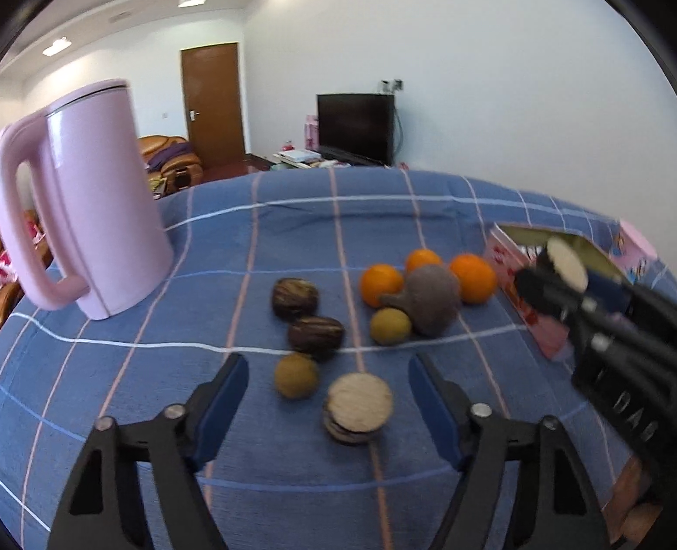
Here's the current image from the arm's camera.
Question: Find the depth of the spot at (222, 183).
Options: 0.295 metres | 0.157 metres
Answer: 0.295 metres

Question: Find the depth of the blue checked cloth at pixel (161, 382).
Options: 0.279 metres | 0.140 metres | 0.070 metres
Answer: 0.140 metres

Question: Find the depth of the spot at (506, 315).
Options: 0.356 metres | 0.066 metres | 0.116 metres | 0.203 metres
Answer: 0.203 metres

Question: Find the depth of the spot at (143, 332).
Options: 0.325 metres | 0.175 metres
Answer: 0.175 metres

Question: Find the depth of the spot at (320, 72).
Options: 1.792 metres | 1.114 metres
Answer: 1.792 metres

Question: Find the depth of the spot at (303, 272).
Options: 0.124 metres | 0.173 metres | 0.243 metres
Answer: 0.243 metres

